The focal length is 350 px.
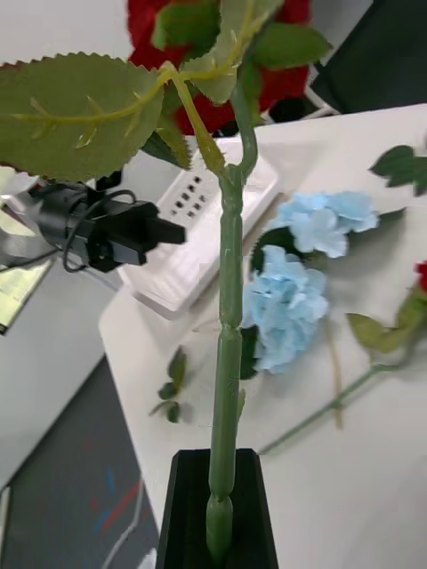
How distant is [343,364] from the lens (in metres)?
0.40

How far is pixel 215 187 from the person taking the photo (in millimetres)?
876

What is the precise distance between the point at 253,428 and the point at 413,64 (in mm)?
2326

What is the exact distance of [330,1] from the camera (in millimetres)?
2499

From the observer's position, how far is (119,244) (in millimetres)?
415

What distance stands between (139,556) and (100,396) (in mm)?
1151

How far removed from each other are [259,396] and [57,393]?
8.510 ft

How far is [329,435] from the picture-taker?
36.6cm

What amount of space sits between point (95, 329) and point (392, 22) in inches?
116.75

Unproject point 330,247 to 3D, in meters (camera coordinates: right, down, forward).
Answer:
(0.145, -0.046, 0.416)

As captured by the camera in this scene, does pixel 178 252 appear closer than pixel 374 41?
Yes

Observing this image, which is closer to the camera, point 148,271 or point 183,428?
point 183,428

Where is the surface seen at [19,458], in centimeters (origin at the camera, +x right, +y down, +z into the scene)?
(-148.5, 135.3, 270.7)

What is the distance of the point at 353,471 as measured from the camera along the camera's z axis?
0.33 meters

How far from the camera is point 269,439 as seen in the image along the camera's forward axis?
0.42 metres

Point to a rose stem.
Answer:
(229, 356)

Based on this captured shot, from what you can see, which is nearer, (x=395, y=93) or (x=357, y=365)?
(x=357, y=365)

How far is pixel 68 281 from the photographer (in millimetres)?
2394
